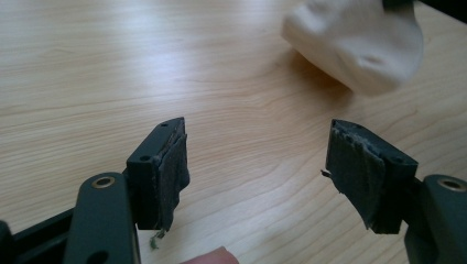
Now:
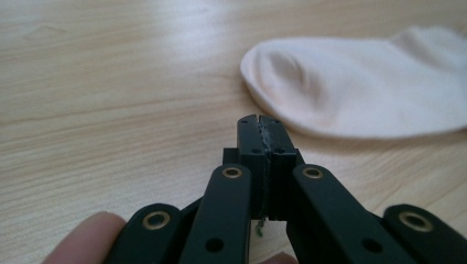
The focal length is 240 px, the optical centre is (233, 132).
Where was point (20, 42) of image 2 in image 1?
[36, 59]
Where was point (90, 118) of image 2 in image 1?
[96, 107]
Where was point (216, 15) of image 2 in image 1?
[187, 43]
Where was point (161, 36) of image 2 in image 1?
[146, 56]
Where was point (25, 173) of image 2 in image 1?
[48, 141]
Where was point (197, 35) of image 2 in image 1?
[174, 55]
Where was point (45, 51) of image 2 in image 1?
[57, 65]
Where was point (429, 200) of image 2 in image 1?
hidden
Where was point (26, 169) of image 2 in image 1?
[49, 139]
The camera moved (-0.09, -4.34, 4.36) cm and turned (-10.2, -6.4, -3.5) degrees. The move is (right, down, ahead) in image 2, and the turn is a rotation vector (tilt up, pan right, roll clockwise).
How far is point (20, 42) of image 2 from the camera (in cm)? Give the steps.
Same point in image 1: (36, 59)
Lens distortion: small
Without the rotation = (36, 59) rotated by (10.2, 6.4, 3.5) degrees = (71, 6)
Disparity in x = 71 - 20 = 51 px
Pixels from centre = 71 - 233 = -162 px
Depth = (focal length * move right - pixels from centre * move ahead) / disparity = (240 * (-0.09) - (-162) * 4.36) / 51 = (-21.6 - (-706.32)) / 51 = 684.72 / 51 = 13.4 cm
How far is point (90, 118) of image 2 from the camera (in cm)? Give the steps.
Same point in image 1: (96, 107)
Lens distortion: small
Without the rotation = (96, 107) rotated by (10.2, 6.4, 3.5) degrees = (128, 58)
Disparity in y = 58 - 118 = -60 px
Pixels from centre = 58 - 132 = -74 px
Depth = (focal length * move down - pixels from centre * move ahead) / disparity = (240 * (-4.34) - (-74) * 4.36) / (-60) = (-1041.6 - (-322.64)) / (-60) = -718.96 / (-60) = 12.0 cm
